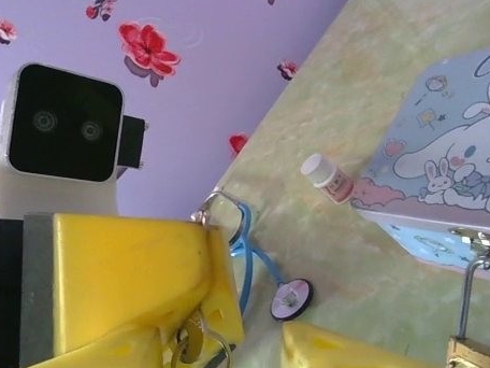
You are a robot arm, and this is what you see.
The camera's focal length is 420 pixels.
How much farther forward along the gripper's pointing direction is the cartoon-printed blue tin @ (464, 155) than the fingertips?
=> 14.6 centimeters
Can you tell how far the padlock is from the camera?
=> 21.2 centimeters
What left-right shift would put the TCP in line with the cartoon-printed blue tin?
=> right by 13.8 centimeters
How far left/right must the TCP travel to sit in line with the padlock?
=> right by 13.6 centimeters
